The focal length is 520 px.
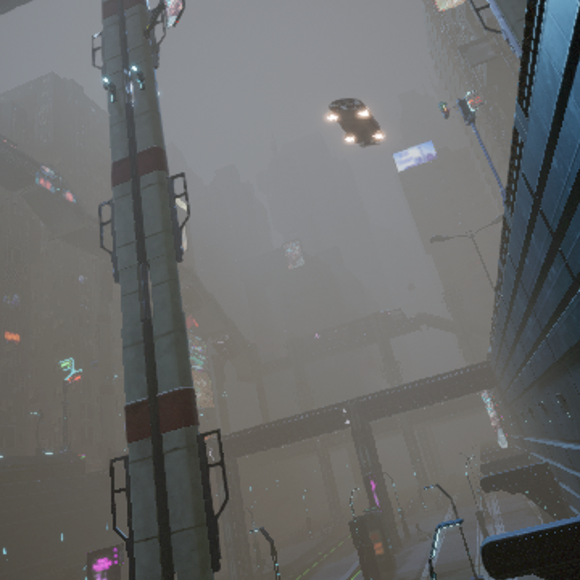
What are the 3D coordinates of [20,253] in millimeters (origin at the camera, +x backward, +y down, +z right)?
(-66341, -5194, -33788)

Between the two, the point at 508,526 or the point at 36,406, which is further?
the point at 36,406

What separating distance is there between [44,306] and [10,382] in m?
20.6

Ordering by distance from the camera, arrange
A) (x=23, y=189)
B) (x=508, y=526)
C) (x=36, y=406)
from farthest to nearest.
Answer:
(x=36, y=406) → (x=23, y=189) → (x=508, y=526)

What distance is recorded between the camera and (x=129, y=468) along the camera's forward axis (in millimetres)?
16423

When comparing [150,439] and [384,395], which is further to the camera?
[384,395]

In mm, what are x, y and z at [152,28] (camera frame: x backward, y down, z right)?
(-20725, -11287, -5921)

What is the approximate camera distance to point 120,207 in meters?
19.0

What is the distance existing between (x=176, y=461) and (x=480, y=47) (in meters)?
49.4

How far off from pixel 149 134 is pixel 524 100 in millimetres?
14031

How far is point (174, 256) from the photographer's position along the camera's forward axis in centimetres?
1819

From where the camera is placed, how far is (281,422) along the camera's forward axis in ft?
166

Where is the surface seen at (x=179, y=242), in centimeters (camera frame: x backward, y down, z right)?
(-1822, -182, -385)

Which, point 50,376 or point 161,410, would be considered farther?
point 50,376

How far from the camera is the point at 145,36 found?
21.0 metres

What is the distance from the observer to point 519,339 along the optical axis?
22.8 metres

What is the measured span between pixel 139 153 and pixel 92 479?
44.2m

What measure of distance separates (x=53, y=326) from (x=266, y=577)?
142 feet

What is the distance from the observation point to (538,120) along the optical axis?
8467mm

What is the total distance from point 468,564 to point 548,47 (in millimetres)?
36008

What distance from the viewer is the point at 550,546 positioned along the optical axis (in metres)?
12.0

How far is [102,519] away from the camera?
181 ft

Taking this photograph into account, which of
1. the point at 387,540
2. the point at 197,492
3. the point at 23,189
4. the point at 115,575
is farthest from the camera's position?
the point at 23,189
